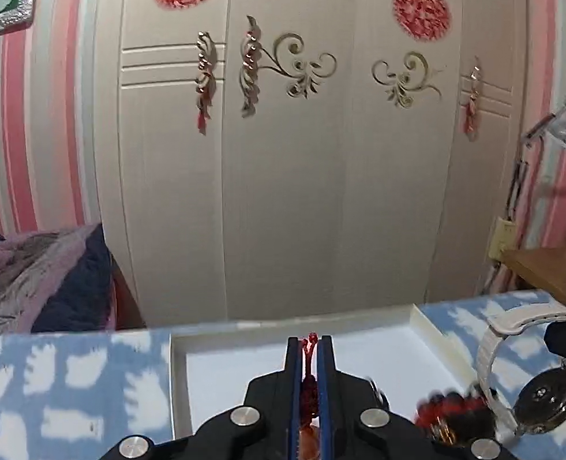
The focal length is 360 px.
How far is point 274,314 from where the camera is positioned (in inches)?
50.73

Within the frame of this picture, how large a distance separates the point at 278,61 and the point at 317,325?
82.8 centimetres

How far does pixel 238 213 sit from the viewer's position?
1129 mm

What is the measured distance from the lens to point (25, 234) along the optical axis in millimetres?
1297

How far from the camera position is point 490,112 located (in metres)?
1.162

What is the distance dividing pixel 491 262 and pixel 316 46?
0.998 m

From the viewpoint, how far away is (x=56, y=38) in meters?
1.245

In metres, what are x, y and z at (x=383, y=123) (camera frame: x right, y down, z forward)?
(0.326, -0.358, 1.113)

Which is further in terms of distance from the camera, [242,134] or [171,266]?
[171,266]

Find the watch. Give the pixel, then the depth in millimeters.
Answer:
[543, 407], 129 millimeters

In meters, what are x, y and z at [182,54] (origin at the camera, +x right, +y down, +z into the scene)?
(-0.294, -0.509, 0.914)

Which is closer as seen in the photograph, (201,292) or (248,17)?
(248,17)

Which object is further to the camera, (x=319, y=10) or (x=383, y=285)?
(x=383, y=285)

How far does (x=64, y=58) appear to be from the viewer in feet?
4.243

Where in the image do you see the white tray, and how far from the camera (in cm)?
(436, 337), 41.6 cm

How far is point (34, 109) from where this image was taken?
4.394 ft

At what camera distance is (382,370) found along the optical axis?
1.290 feet

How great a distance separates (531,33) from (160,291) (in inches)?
71.73

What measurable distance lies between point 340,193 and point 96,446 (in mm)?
1042

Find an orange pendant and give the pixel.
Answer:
(308, 441)
